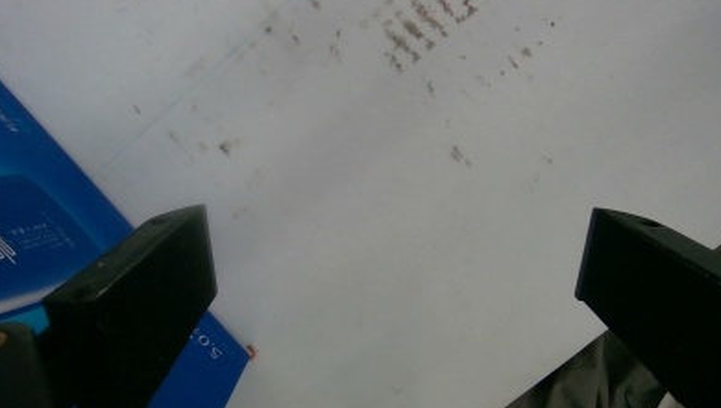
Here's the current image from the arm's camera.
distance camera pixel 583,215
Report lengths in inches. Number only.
10.4
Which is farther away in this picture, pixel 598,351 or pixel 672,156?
pixel 598,351
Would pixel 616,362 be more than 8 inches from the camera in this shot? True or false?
True
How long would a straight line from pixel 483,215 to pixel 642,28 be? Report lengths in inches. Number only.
5.9
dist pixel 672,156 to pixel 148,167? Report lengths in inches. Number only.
13.2
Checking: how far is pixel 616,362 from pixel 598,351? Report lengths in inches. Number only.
1.4
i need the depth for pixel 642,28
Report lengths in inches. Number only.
9.9
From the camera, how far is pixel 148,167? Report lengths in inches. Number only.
9.8
